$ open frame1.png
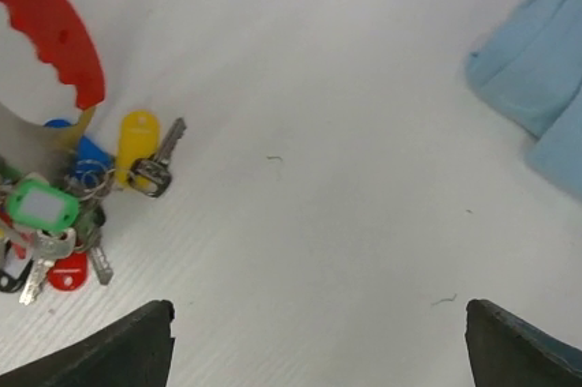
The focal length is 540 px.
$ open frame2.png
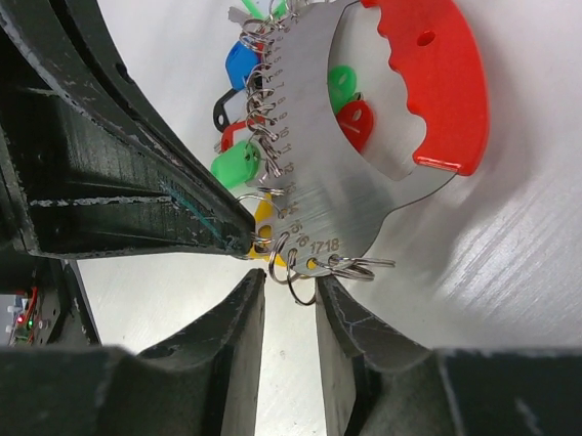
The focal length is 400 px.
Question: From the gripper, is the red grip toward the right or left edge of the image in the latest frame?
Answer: Right.

